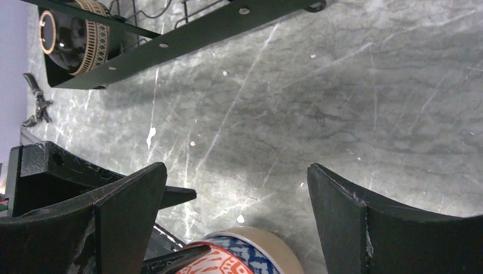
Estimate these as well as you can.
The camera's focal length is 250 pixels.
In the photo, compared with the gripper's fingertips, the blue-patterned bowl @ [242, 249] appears lower.
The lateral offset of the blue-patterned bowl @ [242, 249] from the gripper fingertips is 0.3 centimeters right.
